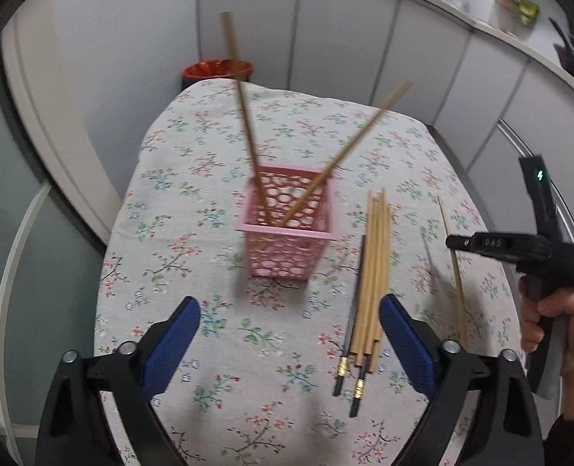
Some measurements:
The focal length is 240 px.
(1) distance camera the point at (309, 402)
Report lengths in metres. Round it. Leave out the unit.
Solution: 0.18
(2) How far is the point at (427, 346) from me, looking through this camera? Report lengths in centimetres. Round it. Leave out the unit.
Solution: 7
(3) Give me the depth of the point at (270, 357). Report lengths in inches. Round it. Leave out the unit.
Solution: 8
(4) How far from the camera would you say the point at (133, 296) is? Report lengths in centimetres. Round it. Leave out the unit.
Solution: 22
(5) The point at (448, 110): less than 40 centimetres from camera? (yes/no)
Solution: No.
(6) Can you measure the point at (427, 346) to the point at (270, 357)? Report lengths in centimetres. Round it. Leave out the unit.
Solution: 17
